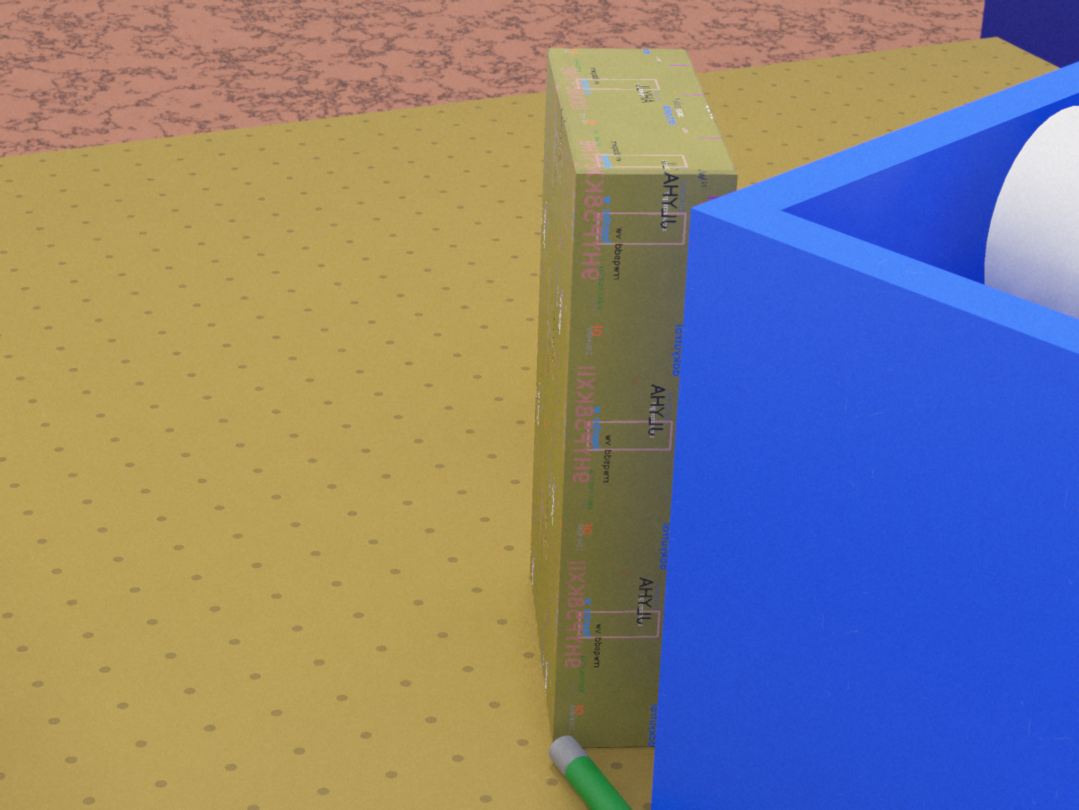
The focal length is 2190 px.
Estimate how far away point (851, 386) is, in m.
0.46
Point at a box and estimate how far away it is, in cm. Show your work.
Position in the image: (612, 373)
Opposite edges: (621, 747), (644, 48)
Apparent span = sqrt((644 - 621)**2 + (747 - 48)**2) = 699 px
Real span ~ 18.8 cm
Distance = focal length * real span / apparent span = 2190 * 18.8 / 699 = 58.9 cm
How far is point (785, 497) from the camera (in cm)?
48.3
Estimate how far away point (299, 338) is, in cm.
80.9
